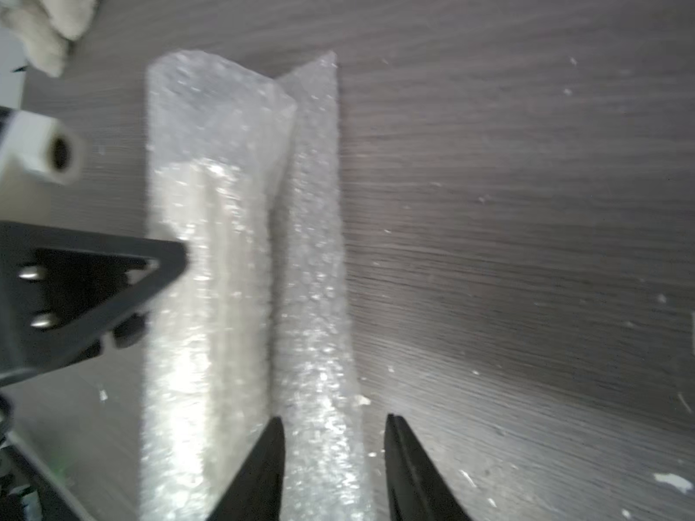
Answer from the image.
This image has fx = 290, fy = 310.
The Euclidean distance from point (501, 97) to the vase at (214, 278) measures 0.18m.
Point (501, 97) appears at a camera distance of 0.16m.
The estimated depth of the vase at (214, 278) from the camera is 0.16m.
From the camera's viewpoint, the closer of point (281, 478) and point (384, 364) is point (281, 478).
Weighing point (544, 152) against point (388, 463) for camera distance, the nearer is point (388, 463).
Point (405, 443) has a depth from the camera of 0.08m.
